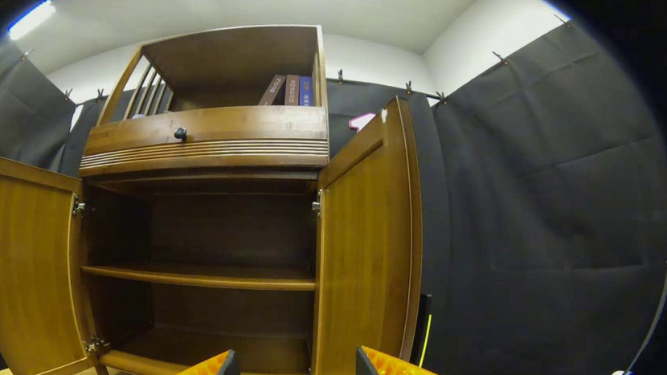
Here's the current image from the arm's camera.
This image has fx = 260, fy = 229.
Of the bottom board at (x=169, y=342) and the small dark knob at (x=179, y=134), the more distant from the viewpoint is the bottom board.
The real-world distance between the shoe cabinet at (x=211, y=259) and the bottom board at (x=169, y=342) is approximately 34.5 cm.
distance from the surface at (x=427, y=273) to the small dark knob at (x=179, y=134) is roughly 108.2 cm
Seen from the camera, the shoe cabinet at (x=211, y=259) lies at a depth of 72.4 cm.
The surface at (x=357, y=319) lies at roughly 26.4 cm from the camera.
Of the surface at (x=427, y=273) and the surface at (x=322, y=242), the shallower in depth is the surface at (x=322, y=242).
